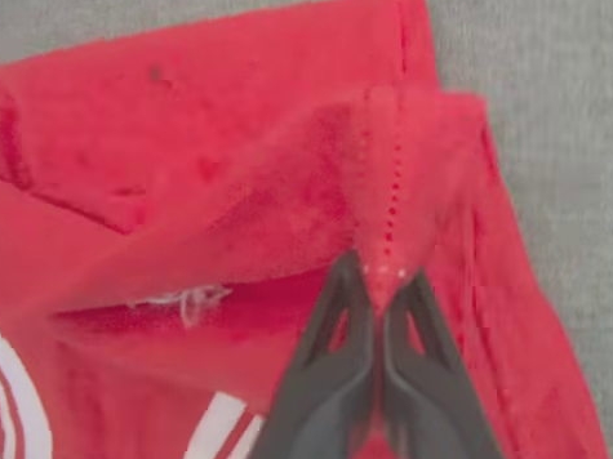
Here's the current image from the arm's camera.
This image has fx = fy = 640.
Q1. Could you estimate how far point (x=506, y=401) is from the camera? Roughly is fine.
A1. Its depth is about 15 centimeters.

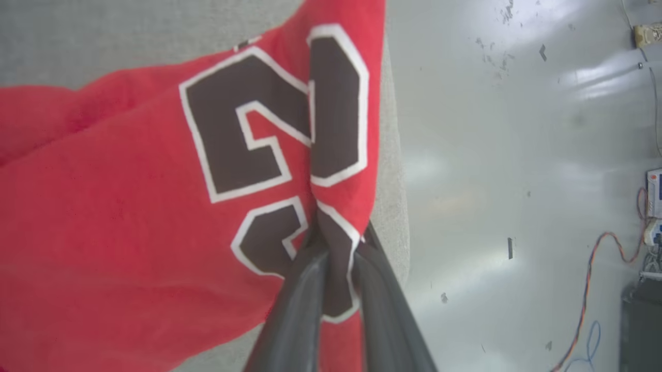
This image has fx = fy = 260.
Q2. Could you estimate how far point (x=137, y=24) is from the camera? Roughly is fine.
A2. Its depth is about 13 centimeters.

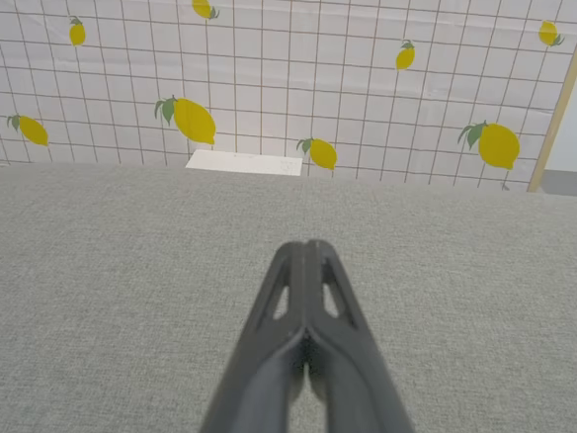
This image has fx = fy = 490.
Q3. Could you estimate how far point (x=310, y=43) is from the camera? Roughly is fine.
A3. Its depth is about 85 centimeters.

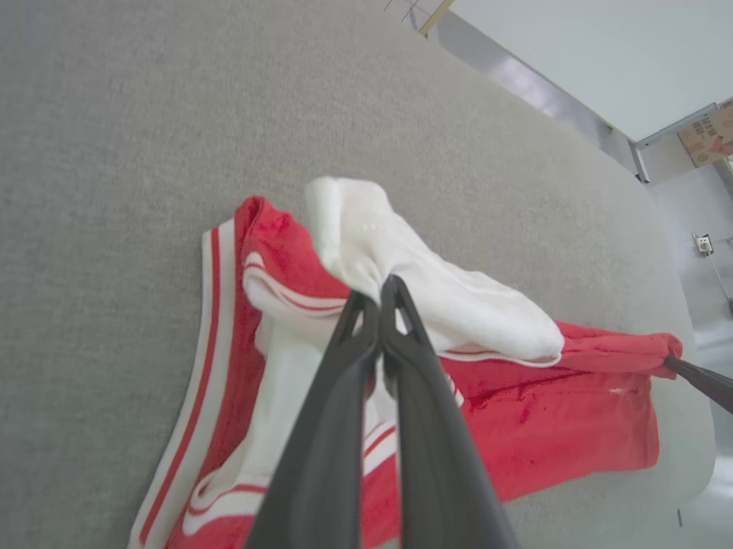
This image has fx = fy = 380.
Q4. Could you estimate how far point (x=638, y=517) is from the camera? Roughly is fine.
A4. Its depth is about 36 centimeters.

